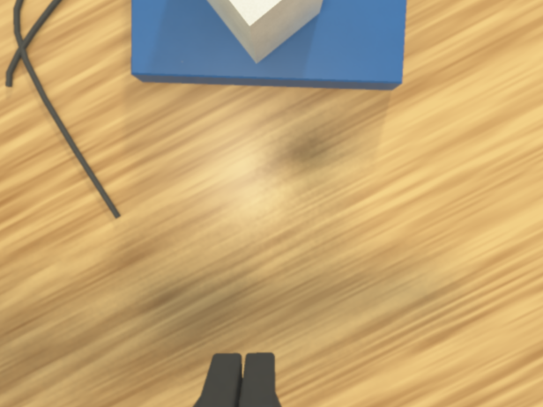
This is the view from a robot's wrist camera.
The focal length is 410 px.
The spot at <303, 173> is how far from the camera (cm)? No need to be exact. Reply in plain English. Somewhere near 24 cm.
what is distance of the spot at <485, 270> to the camera
[cm] No need to be exact. Reply in plain English. About 24 cm from the camera.
what depth is the spot at <219, 203> at
[cm] No need to be exact. Reply in plain English. Depth: 24 cm.
